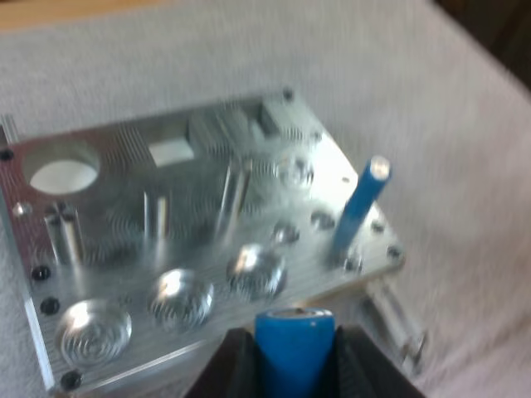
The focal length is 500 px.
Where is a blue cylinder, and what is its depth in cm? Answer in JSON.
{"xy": [294, 337], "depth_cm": 8.6}
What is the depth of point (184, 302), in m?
0.296
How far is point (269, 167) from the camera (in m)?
0.370
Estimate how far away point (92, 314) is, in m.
0.280
